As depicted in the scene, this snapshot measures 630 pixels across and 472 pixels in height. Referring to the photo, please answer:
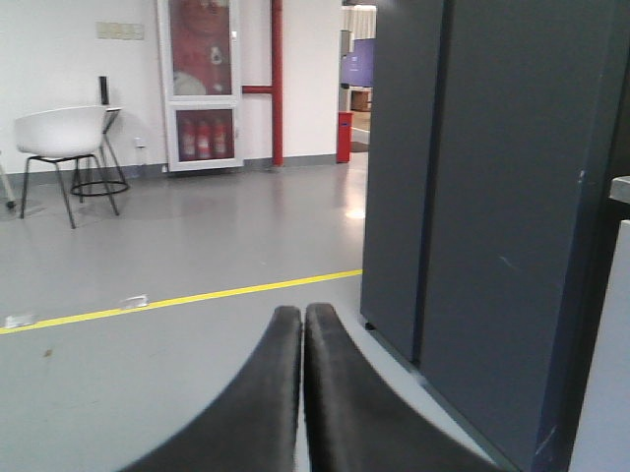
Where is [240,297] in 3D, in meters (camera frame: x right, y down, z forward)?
(-0.270, 0.377, 2.178)

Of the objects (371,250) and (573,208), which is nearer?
(573,208)

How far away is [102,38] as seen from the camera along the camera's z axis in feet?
13.315

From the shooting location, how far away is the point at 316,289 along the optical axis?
7.354 feet

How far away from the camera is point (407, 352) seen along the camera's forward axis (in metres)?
1.660

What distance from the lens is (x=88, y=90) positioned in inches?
162.31

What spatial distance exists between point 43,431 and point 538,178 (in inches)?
57.72

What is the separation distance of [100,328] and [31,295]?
0.530m

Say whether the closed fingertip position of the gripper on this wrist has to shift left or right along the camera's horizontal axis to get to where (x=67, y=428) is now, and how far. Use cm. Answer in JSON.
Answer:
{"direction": "left", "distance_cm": 66.7}

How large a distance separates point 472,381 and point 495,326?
0.678ft

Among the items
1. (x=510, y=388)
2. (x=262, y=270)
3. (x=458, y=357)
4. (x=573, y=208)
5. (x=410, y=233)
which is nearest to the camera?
(x=573, y=208)

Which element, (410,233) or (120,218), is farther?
(120,218)

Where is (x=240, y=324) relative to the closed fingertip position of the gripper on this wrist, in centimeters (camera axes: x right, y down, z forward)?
(-24.1, 41.7, 182.7)

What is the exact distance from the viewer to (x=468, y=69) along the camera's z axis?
1.253 metres

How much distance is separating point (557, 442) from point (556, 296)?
1.194ft

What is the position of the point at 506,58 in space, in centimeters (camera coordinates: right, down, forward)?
(47.5, -35.8, 113.2)

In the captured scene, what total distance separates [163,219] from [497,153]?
253.2 centimetres

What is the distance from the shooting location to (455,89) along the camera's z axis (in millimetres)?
1306

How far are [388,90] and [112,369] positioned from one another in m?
1.322

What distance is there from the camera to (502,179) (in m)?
1.178

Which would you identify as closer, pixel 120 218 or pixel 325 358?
pixel 325 358

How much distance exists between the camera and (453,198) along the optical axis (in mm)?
1354

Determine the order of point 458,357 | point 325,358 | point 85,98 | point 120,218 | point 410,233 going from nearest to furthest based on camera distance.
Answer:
point 325,358
point 458,357
point 410,233
point 120,218
point 85,98

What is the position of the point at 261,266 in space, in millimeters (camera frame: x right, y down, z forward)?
(-206, 279, 2524)

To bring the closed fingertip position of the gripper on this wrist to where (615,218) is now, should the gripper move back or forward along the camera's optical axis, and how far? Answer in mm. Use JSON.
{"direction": "forward", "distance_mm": 840}

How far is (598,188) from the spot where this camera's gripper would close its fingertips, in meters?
1.062

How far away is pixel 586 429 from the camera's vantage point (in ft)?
3.330
